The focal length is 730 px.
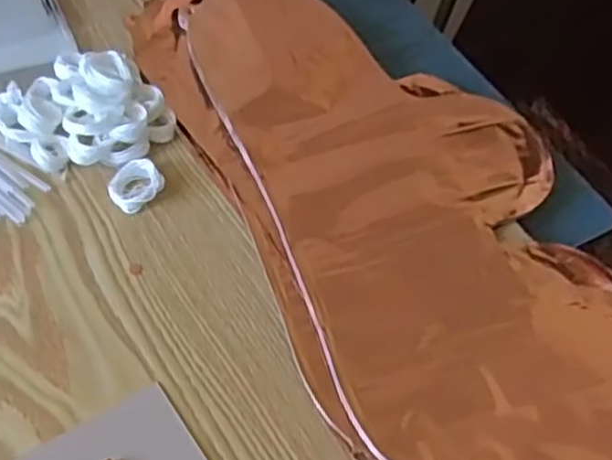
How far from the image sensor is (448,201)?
0.47 m

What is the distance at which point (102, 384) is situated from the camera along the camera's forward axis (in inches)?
14.20

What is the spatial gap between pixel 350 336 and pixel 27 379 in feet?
0.57

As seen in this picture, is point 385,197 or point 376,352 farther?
point 385,197

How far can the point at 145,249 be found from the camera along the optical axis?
413mm

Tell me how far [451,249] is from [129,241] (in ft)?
0.62

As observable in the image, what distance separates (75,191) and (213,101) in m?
0.12

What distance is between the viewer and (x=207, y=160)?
458mm

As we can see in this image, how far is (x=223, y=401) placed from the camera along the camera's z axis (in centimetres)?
37.2

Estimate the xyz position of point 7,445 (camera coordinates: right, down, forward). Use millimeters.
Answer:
(-144, 105, 331)

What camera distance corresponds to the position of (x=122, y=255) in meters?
0.41

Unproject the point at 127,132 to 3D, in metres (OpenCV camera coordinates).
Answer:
(-0.111, -0.060, 0.441)

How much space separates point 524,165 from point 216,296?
9.23 inches

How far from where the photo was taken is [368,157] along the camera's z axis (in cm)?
47.2

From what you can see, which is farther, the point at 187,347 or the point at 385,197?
the point at 385,197

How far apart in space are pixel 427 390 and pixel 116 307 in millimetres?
169

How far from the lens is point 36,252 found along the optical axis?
1.300 ft

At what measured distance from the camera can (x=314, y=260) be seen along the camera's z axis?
42.8cm

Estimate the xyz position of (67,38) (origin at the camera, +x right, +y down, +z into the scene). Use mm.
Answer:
(-166, -132, 488)

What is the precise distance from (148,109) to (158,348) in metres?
0.16
